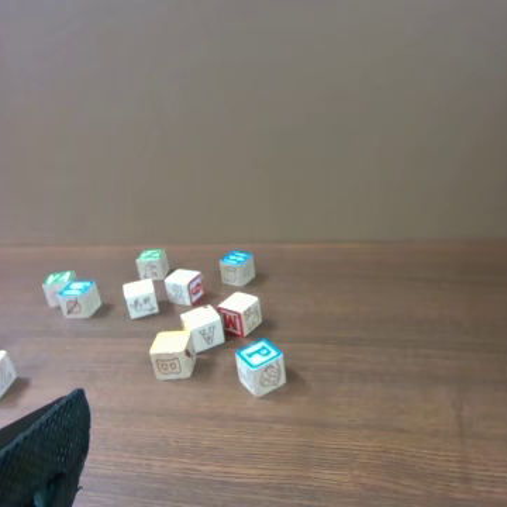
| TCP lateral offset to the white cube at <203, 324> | left by 10.0 centimeters |
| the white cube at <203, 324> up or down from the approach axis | down |
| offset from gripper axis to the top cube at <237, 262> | left by 8.7 centimeters, then down by 16.1 centimeters |
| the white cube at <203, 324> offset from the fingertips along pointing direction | 28.4 centimeters |
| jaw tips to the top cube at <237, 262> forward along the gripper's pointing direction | 40.7 centimeters |
